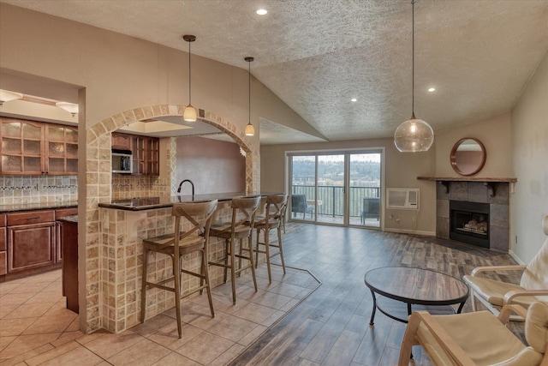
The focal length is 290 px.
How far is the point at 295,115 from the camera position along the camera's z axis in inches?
220

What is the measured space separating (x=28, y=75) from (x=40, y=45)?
24 centimetres

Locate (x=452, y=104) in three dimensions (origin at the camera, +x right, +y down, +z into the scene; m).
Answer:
(2.90, -1.28, 4.65)

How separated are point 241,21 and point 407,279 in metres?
2.71

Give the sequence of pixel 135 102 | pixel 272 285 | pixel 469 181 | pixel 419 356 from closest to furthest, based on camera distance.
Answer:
pixel 419 356
pixel 135 102
pixel 272 285
pixel 469 181

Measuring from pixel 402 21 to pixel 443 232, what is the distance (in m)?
5.07

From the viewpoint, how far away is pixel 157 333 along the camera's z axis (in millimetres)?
2457

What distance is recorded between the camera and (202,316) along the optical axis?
2723mm

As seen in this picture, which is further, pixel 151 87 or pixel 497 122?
pixel 497 122

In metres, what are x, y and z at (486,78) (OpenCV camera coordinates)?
(2.85, -1.40, 3.82)

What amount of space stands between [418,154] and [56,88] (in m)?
6.62

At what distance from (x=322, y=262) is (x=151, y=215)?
270 cm

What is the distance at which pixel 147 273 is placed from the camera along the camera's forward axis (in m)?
2.70

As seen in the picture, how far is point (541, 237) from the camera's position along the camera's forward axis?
3574mm

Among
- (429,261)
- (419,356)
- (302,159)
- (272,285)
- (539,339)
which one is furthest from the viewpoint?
(302,159)

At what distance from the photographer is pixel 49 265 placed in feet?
13.0

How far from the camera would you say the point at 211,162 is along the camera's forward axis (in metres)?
7.21

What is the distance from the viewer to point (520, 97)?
4.52 m

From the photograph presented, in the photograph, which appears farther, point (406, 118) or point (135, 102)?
point (406, 118)

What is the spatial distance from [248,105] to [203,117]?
95 cm

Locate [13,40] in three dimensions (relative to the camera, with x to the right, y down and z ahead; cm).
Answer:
(-180, -98, 197)

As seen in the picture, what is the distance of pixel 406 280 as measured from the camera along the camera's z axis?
2.51 m

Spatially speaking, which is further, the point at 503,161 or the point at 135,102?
the point at 503,161
